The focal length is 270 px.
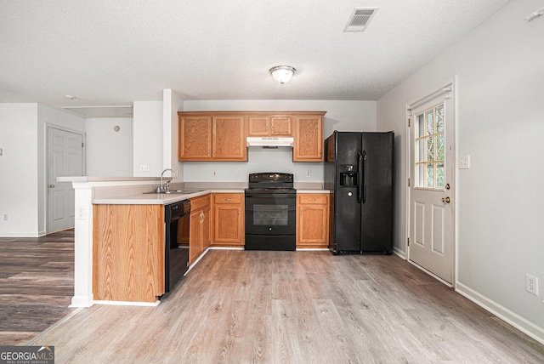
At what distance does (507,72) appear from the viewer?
2.05 meters

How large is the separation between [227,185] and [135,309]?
2684 mm

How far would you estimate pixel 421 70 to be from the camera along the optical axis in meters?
3.24

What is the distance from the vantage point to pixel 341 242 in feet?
12.5

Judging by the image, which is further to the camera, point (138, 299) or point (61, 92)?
point (61, 92)

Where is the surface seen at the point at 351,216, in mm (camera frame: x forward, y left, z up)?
(3791, -1134, -491)

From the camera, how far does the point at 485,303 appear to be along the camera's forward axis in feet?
7.28

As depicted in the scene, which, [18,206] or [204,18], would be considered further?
[18,206]

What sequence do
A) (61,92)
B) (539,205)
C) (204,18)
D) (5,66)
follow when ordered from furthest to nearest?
1. (61,92)
2. (5,66)
3. (204,18)
4. (539,205)

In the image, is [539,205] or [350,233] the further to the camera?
[350,233]

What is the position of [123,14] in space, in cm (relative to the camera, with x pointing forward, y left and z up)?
(222, 124, 140)

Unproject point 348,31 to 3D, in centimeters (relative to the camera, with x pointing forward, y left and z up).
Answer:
(243, -70, 138)

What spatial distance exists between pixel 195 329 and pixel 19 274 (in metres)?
2.46

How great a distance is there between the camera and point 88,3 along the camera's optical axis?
2.08 meters

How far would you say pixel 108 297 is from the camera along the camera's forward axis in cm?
228

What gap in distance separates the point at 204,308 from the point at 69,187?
16.4 ft

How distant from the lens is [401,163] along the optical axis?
3.73 metres

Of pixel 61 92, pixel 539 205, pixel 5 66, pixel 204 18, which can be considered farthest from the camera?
pixel 61 92

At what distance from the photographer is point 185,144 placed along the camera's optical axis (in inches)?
175

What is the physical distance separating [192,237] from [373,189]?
8.31 feet

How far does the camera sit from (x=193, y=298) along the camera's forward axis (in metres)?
2.38

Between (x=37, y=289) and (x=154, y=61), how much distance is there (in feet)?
8.65

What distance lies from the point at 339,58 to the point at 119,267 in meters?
3.05
